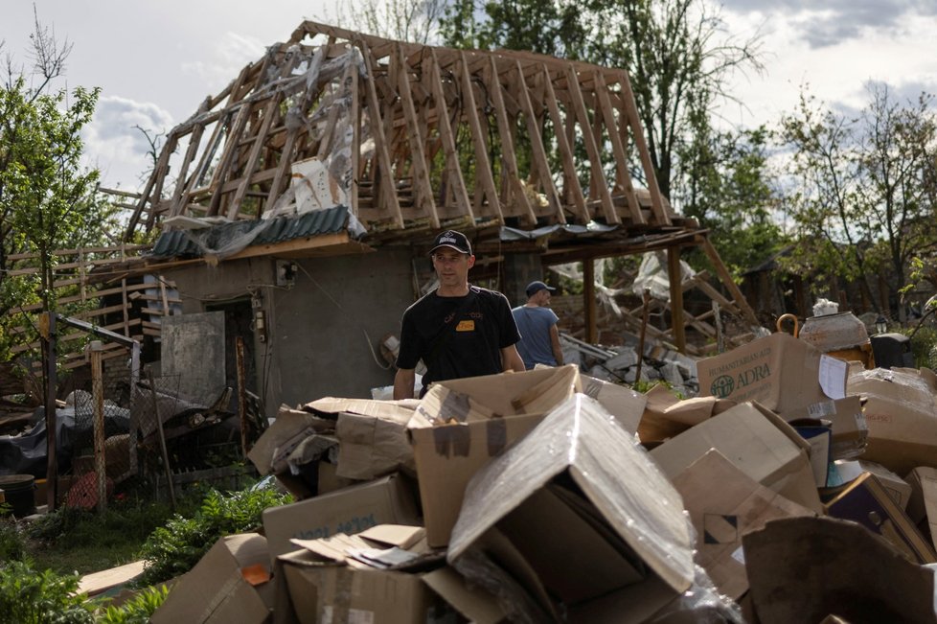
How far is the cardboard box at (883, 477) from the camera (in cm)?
451.6
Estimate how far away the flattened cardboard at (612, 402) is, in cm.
447.3
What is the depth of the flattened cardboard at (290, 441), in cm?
413.3
